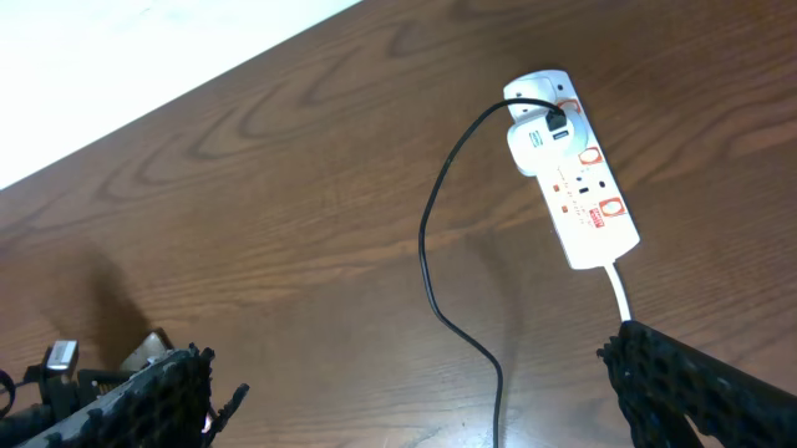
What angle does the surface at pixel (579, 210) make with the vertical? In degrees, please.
roughly 86°
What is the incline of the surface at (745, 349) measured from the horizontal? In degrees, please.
roughly 0°
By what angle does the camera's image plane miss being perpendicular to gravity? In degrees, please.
roughly 21°
